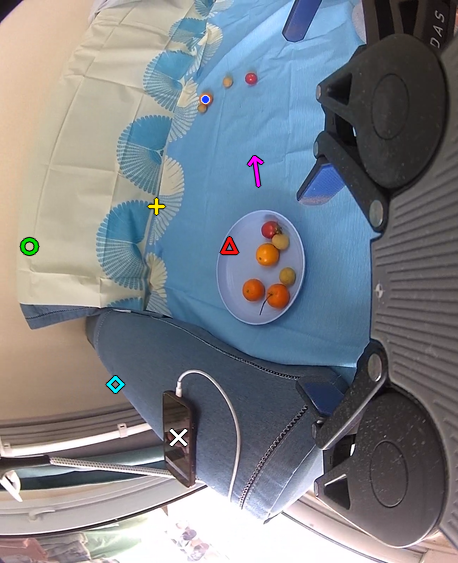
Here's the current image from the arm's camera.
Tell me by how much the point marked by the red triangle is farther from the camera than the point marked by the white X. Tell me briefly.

Around 0.160 metres deeper.

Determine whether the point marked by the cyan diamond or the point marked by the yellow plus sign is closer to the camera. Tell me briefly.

The point marked by the yellow plus sign.

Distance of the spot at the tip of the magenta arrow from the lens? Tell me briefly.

Approximately 0.491 metres.

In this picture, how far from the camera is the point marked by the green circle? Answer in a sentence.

The depth is 0.556 metres.

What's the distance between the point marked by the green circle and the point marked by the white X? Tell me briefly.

approx 0.633 metres

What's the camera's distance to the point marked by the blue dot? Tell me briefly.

Close to 0.576 metres.

